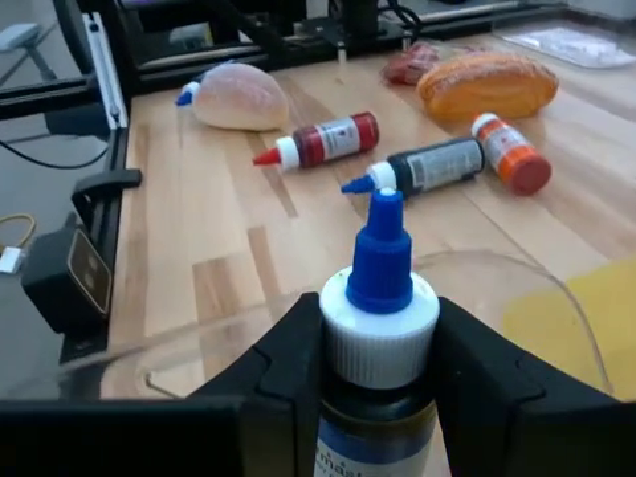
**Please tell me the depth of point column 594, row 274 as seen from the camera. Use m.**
0.180

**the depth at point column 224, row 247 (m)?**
0.324

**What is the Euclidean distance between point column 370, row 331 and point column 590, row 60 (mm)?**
644

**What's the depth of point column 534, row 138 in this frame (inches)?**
16.2

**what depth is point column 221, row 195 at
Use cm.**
38.1

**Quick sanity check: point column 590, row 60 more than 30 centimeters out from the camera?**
Yes.

